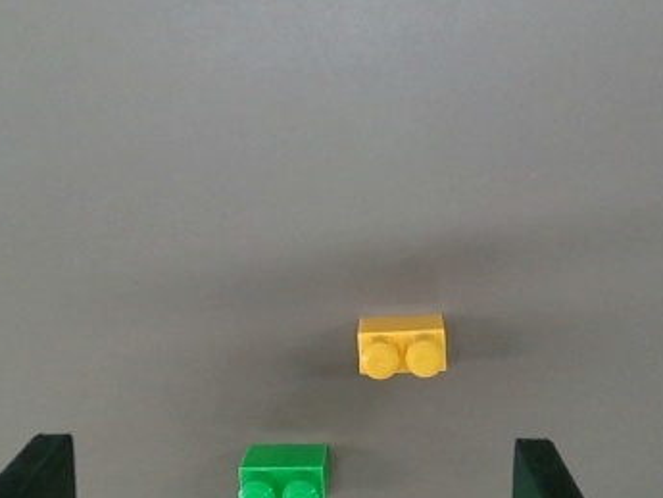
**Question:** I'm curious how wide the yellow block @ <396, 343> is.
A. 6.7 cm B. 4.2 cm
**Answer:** B

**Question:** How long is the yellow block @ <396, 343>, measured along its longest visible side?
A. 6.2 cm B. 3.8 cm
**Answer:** A

